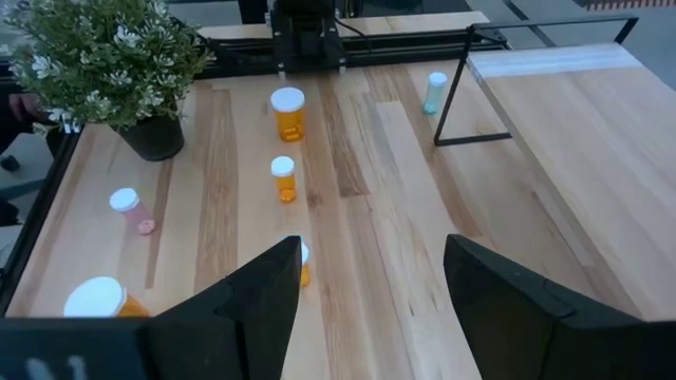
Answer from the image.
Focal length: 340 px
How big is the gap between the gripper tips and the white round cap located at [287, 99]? About 395 mm from the white round cap located at [287, 99].
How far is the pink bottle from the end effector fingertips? I estimate 351 mm.
